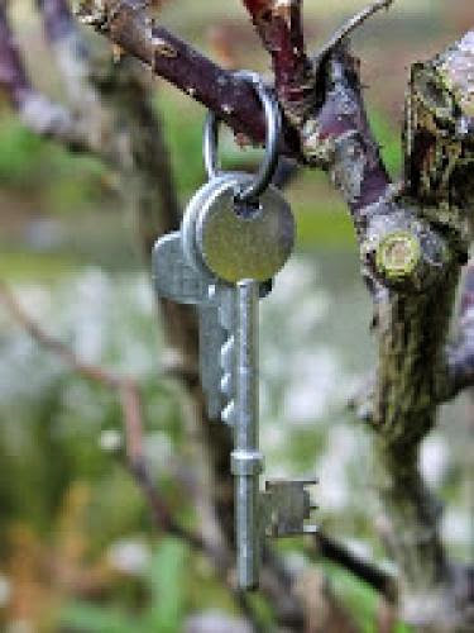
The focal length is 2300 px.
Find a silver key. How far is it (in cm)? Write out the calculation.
Location: (244, 272)
Opposite edges: (240, 177), (248, 588)
Size in pixels = sqrt((248 - 240)^2 + (588 - 177)^2) = 411 px
Actual size: about 7.5 cm
Depth = focal length * actual size / size in pixels = 2300 * 7.5 / 411 = 42.0 cm
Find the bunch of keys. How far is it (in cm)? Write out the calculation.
Location: (229, 322)
Opposite edges: (240, 75), (255, 584)
Size in pixels = sqrt((255 - 240)^2 + (584 - 75)^2) = 509 px
Actual size: about 9.4 cm
Depth = focal length * actual size / size in pixels = 2300 * 9.4 / 509 = 42.5 cm
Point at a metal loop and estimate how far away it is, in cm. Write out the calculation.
Location: (269, 141)
Opposite edges: (239, 198), (259, 76)
Size in pixels = sqrt((259 - 239)^2 + (198 - 76)^2) = 124 px
Actual size: about 2.2 cm
Depth = focal length * actual size / size in pixels = 2300 * 2.2 / 124 = 40.8 cm
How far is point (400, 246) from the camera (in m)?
0.380
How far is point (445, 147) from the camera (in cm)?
37.7
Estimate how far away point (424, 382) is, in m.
0.450
